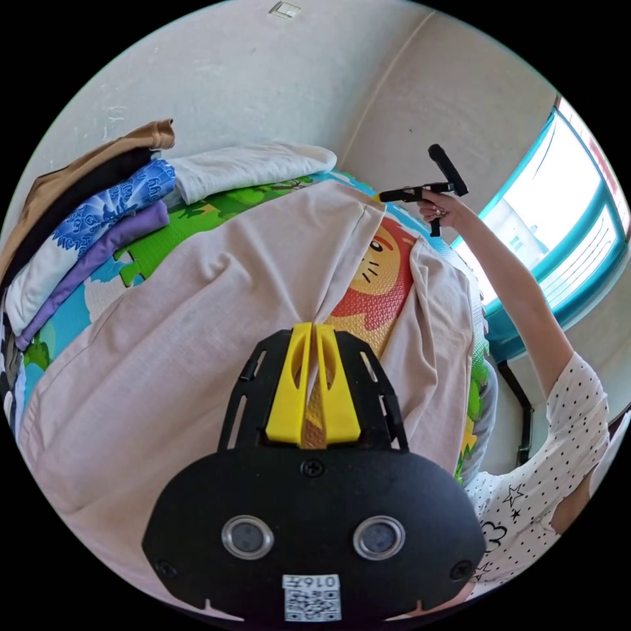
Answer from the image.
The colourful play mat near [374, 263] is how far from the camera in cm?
32.7 cm
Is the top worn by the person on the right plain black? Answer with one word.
No
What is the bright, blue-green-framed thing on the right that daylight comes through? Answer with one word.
Window
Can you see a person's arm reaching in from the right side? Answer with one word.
Yes
